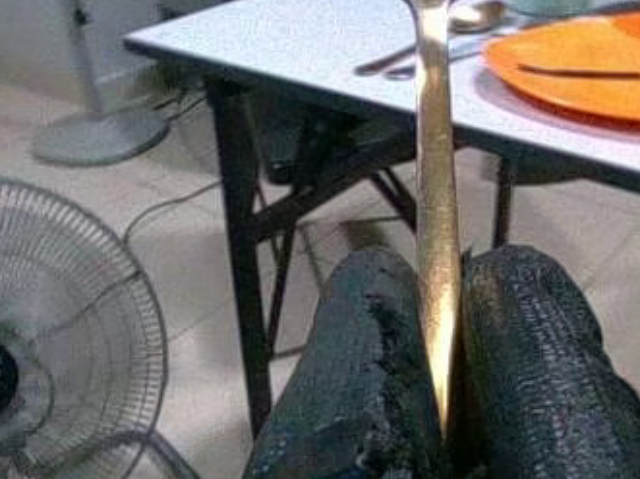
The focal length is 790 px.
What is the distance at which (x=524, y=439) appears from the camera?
63 mm

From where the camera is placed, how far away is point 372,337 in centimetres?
7.3

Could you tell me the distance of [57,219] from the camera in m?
0.936

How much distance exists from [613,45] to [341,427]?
1.893 feet

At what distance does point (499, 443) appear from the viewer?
6.6 centimetres

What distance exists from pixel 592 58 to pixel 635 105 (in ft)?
0.316

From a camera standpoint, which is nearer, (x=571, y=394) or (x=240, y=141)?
(x=571, y=394)

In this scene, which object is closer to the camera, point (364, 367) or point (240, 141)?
point (364, 367)

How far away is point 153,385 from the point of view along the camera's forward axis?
3.219 ft

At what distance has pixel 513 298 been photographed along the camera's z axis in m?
0.080

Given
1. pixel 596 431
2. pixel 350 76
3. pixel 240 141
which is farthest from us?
pixel 240 141

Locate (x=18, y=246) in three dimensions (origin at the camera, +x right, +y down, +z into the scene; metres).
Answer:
(-0.345, 0.007, 0.920)

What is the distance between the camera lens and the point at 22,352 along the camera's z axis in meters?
0.889

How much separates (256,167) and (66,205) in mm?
283

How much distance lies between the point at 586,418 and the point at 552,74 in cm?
50.9

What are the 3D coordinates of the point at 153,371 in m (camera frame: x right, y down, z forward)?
(-0.202, 0.161, 0.979)

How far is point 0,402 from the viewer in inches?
34.42

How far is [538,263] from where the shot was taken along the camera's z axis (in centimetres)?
8.6

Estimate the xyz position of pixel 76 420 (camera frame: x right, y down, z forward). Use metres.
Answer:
(-0.286, 0.212, 0.952)

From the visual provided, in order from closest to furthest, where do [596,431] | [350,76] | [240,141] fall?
[596,431] → [350,76] → [240,141]

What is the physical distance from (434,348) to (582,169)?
0.373 metres
